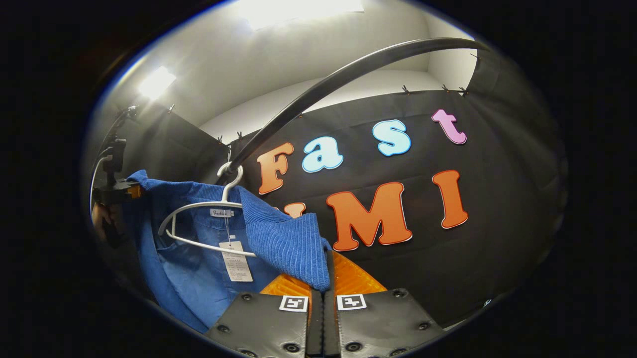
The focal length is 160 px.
- range delta point (442,125) minus point (275,121): 62.0 centimeters.
- farthest of the black rail at pixel (348,70) and point (279,197): Point (279,197).
- closest between point (363,104) and point (188,178): Point (188,178).
- Euclidean the black rail at pixel (348,70)–point (363,104): 117.6 centimeters.
- point (288,259) camera range: 10.7 centimeters.
- sensor-to-point (294,67) distance: 164.4 centimeters.
- est. distance point (279,197) to point (188,178): 71.3 centimeters.
